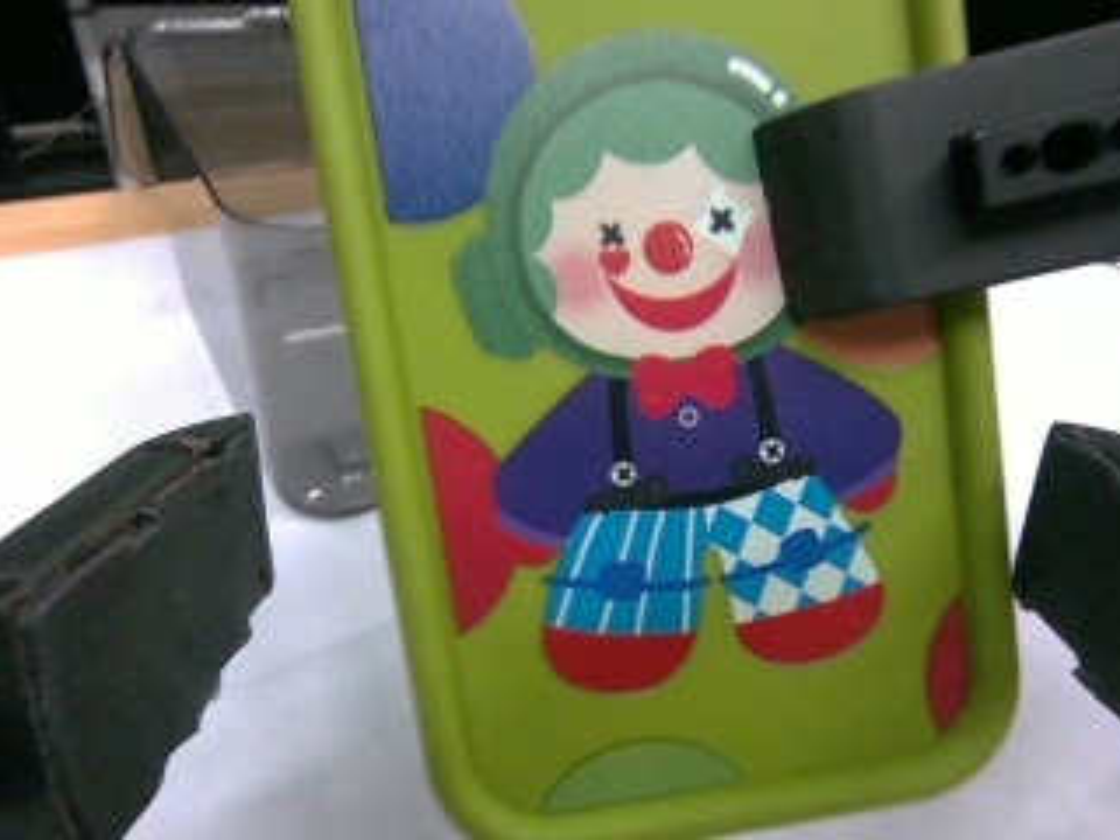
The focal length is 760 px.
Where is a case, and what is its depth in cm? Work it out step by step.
Location: (691, 488)
Opposite edges: (368, 429), (989, 375)
Span in pixels = sqrt((989 - 368)^2 + (429 - 375)^2) = 623 px
Actual span: about 7.3 cm
Distance from the camera = focal length * actual span / span in pixels = 760 * 7.3 / 623 = 8.9 cm
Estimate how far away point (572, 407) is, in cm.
8.0
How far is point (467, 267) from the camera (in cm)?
7.9
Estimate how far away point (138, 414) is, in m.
0.260
